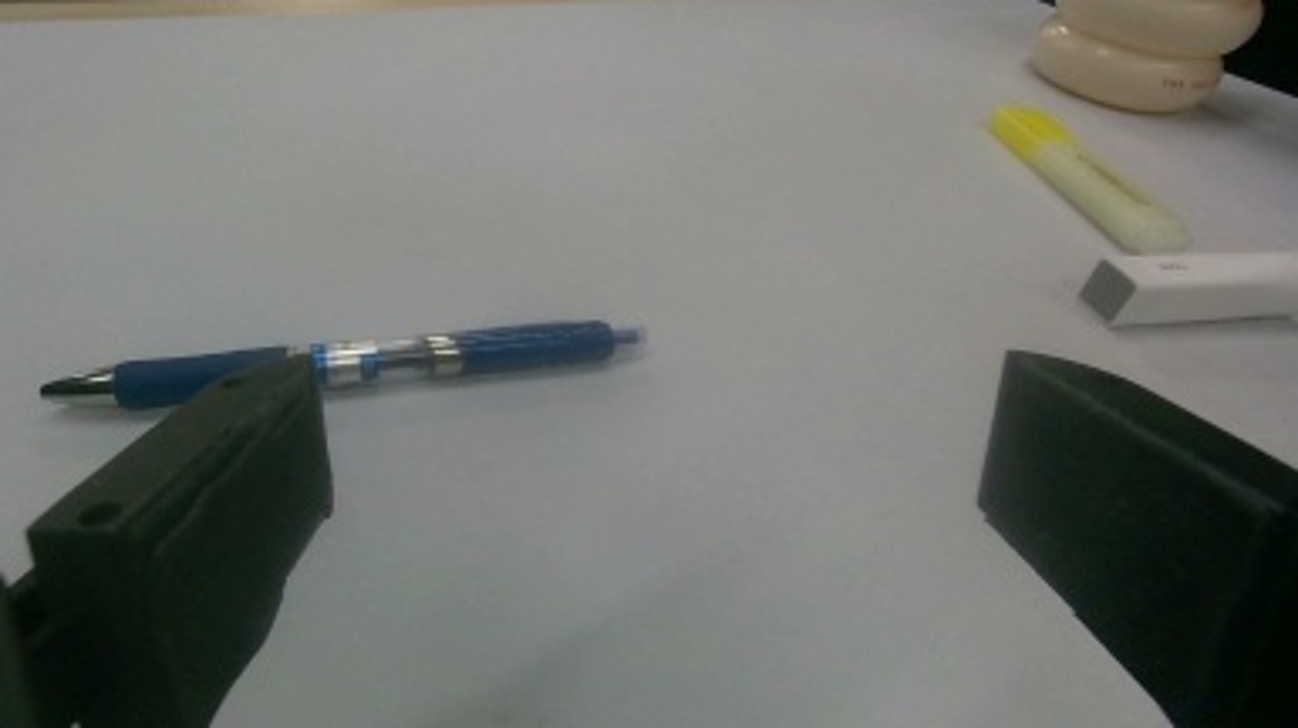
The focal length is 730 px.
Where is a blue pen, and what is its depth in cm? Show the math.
Pixel: (143, 382)
Edges: (41, 394), (645, 333)
Size in the image = √((645 − 41)² + (394 − 333)²) = 607 px
True size ≈ 15.2 cm
Depth = focal length × true size ÷ size in the image = 730 × 15.2 ÷ 607 = 18.3 cm
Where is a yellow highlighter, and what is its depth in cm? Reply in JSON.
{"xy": [1127, 214], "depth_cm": 30.2}
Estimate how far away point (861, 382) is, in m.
0.220
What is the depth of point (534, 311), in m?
0.226
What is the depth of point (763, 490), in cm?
18.4
